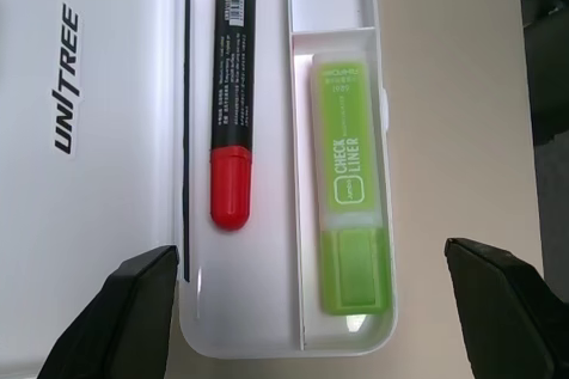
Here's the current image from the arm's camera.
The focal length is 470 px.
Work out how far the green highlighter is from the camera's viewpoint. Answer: roughly 18.1 centimetres
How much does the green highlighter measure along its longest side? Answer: roughly 10.9 centimetres
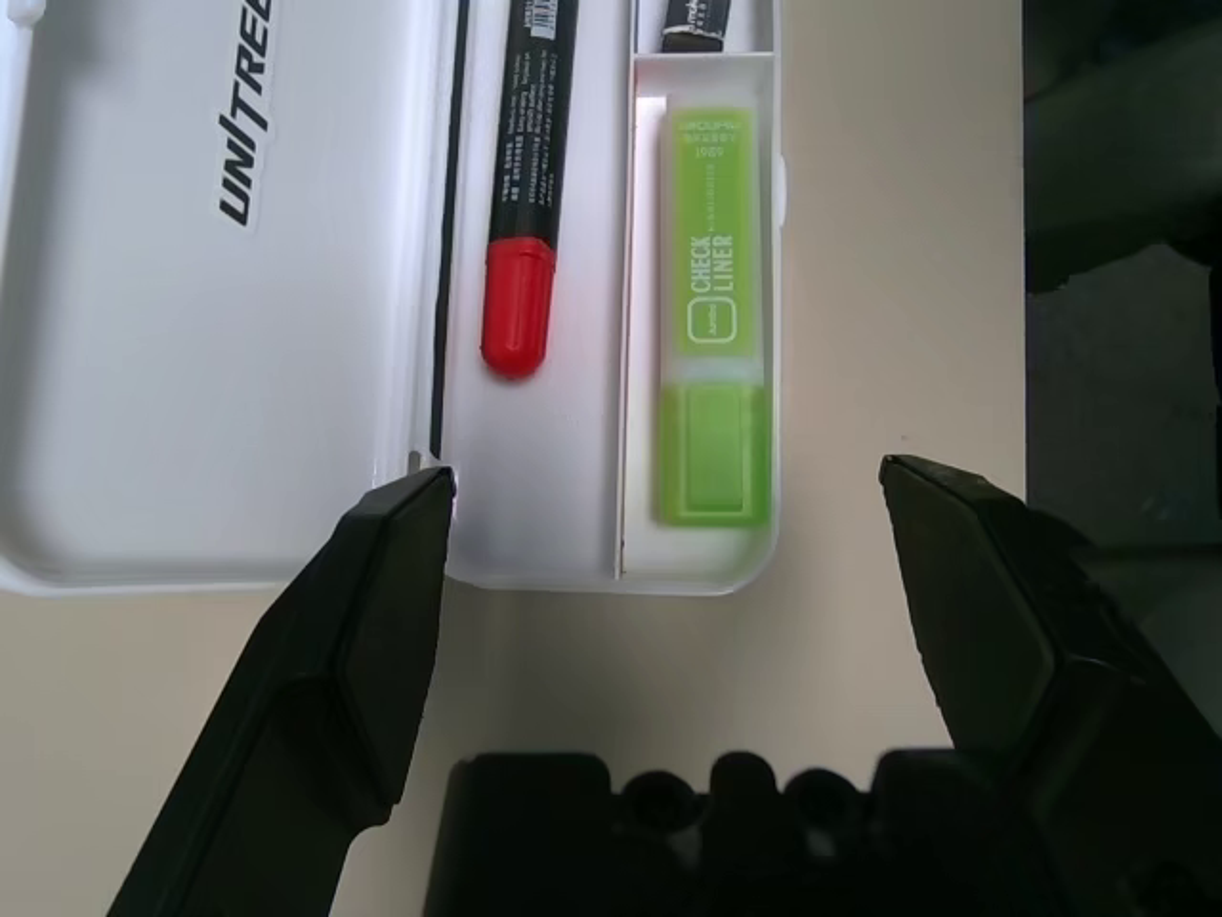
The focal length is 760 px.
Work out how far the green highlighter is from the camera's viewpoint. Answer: roughly 17.5 centimetres
